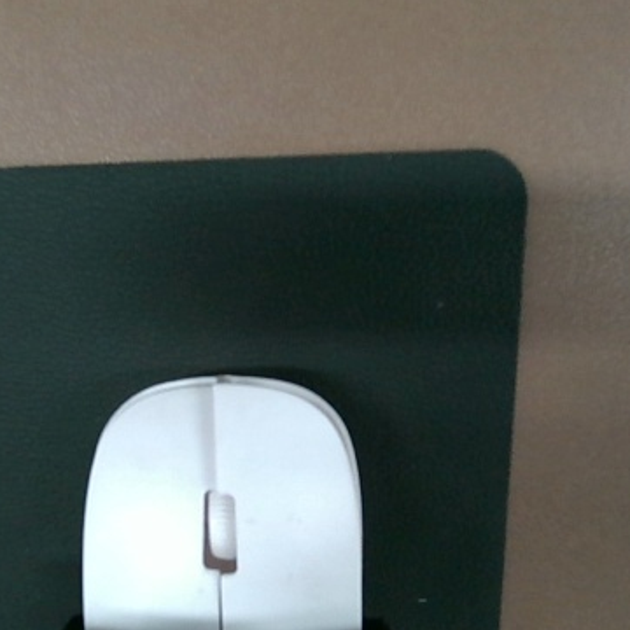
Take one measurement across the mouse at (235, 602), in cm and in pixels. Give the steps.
Actual size ≈ 5.7 cm
Opposite edges: (83, 602), (361, 602)
Size in pixels = 361 - 83 = 278 px
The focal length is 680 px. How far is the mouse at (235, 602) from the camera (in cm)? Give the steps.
Distance from the camera = focal length · actual size / size in pixels = 680 · 5.7 / 278 = 13.9 cm
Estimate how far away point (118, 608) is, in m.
0.138
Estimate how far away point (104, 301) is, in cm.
15.3
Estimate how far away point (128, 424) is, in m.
0.133
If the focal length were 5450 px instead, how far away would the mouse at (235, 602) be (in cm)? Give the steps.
Distance from the camera = focal length · actual size / size in pixels = 5450 · 5.7 / 278 = 111.7 cm
